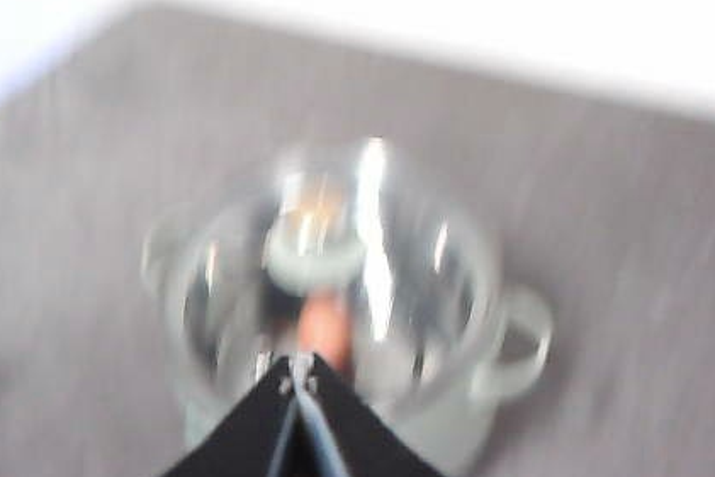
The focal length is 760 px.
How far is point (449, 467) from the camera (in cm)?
50.8
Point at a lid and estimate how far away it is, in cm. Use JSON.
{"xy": [330, 248], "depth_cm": 49.0}
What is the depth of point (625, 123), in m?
0.811
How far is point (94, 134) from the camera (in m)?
0.920
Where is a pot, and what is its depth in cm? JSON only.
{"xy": [491, 408], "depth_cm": 51.8}
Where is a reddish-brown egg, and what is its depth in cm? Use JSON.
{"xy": [325, 321], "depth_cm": 53.7}
